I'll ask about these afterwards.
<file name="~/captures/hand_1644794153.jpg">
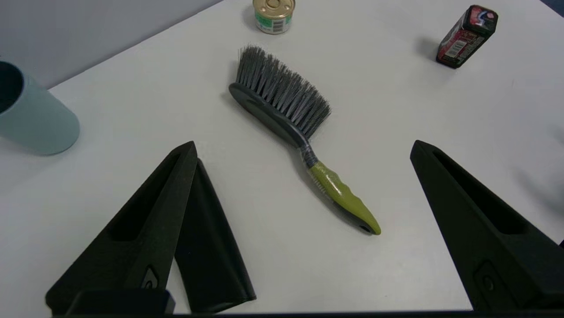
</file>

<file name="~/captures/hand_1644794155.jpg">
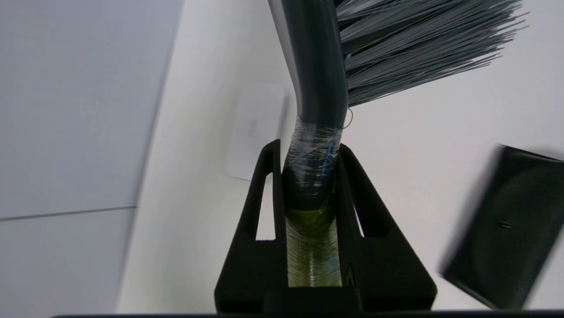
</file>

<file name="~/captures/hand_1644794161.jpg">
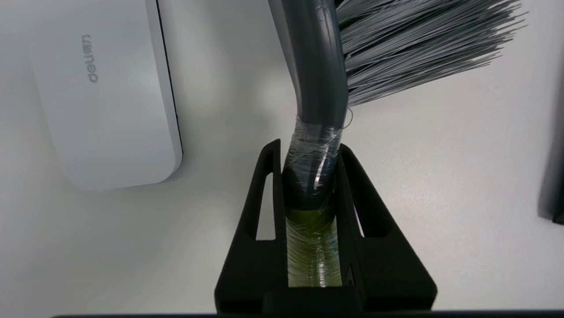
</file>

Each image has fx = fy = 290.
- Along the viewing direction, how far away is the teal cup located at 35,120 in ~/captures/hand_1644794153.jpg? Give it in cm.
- About 31.5 centimeters.
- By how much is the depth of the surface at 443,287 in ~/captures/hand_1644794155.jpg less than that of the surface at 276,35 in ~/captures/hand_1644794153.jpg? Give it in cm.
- 14.3 centimeters.
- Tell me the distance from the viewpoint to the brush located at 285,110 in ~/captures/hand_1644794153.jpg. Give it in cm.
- About 37.6 centimeters.
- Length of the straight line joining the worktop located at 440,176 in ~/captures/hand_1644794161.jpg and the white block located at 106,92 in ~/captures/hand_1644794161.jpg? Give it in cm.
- About 20.1 centimeters.
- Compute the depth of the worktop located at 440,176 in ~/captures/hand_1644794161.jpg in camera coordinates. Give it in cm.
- About 18.3 centimeters.
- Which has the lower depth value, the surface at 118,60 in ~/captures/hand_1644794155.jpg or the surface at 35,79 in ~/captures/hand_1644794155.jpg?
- The surface at 35,79 in ~/captures/hand_1644794155.jpg.
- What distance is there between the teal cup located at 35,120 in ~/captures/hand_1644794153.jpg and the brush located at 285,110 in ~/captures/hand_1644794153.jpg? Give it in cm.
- About 28.8 centimeters.
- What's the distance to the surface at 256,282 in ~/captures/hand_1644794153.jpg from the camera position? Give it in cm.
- About 33.4 centimeters.
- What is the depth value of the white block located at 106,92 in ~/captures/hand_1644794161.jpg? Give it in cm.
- About 14.4 centimeters.
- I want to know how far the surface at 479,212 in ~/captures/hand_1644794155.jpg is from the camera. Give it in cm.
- About 32.4 centimeters.
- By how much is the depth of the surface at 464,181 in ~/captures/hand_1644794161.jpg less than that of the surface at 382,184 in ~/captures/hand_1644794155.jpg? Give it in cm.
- 17.2 centimeters.
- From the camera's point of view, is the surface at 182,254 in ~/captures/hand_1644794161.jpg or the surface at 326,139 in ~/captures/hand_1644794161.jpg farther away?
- The surface at 182,254 in ~/captures/hand_1644794161.jpg.
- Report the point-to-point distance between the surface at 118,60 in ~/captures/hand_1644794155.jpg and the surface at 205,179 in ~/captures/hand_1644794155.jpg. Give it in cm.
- About 19.6 centimeters.
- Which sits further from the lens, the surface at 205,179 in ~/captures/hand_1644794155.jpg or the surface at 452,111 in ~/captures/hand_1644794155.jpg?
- The surface at 205,179 in ~/captures/hand_1644794155.jpg.
